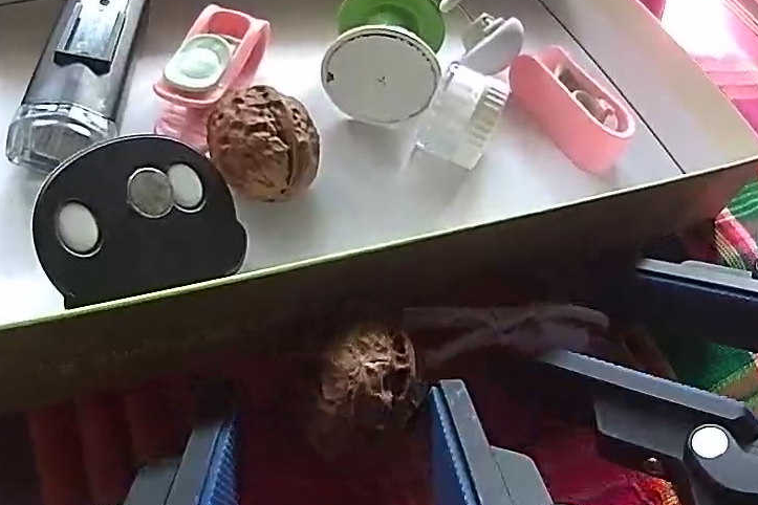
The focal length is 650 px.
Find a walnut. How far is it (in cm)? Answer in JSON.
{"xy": [263, 143], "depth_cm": 14.5}
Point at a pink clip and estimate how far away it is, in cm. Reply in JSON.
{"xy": [214, 69], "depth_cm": 15.7}
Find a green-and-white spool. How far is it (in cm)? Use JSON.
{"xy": [387, 48], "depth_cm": 16.6}
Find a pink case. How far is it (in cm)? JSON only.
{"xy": [570, 111], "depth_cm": 19.4}
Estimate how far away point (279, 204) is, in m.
0.163
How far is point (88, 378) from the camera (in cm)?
11.5
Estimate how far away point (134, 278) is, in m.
0.124
